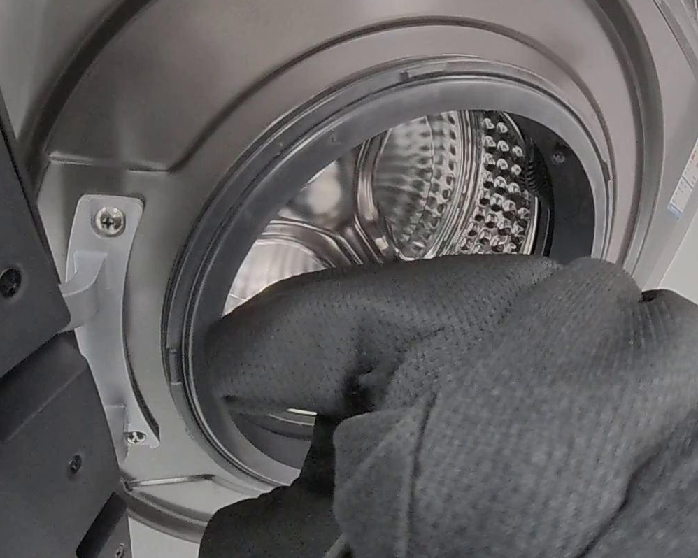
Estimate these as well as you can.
The photo places the spot at pixel 124,326 at a depth of 14.2 centimetres.
The photo places the spot at pixel 270,426 at a depth of 27.1 centimetres.
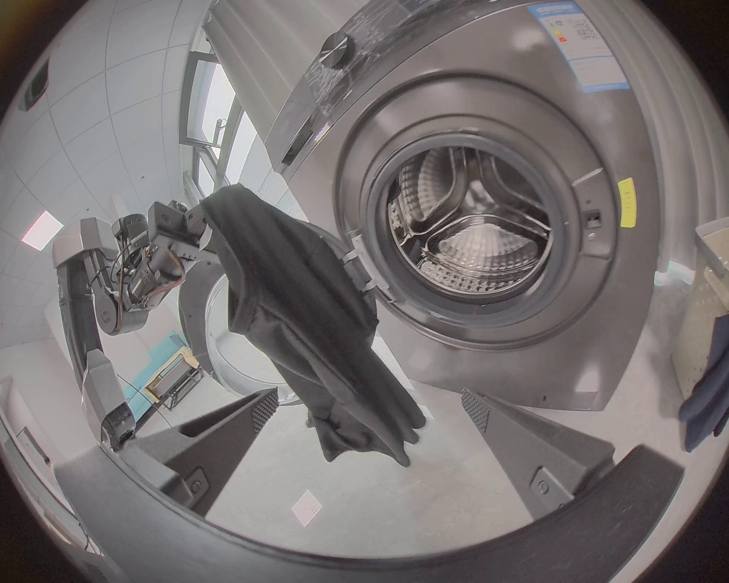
The photo places the spot at pixel 460,208 at a depth of 48.1 centimetres.
The photo places the spot at pixel 450,289 at a depth of 40.8 centimetres.
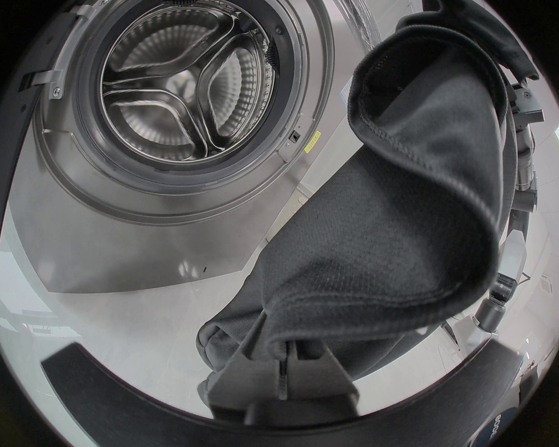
The photo places the spot at pixel 255,213 at a depth of 34.9 centimetres.
The photo places the spot at pixel 235,122 at a depth of 44.6 centimetres.
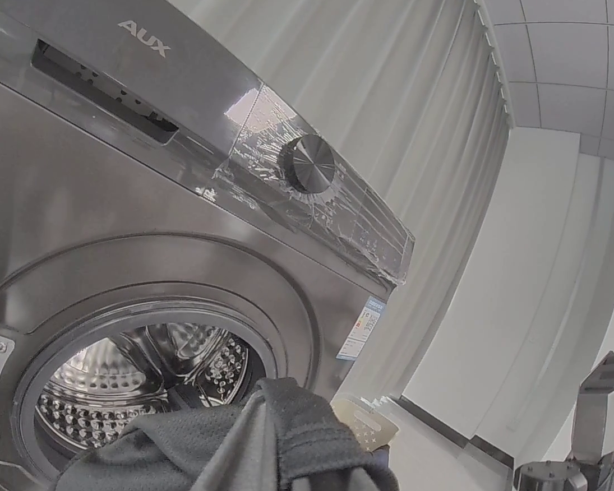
The photo places the spot at pixel 519,161 at a depth of 234.8 centimetres.
The photo places the spot at pixel 94,98 at a depth of 15.4 centimetres.
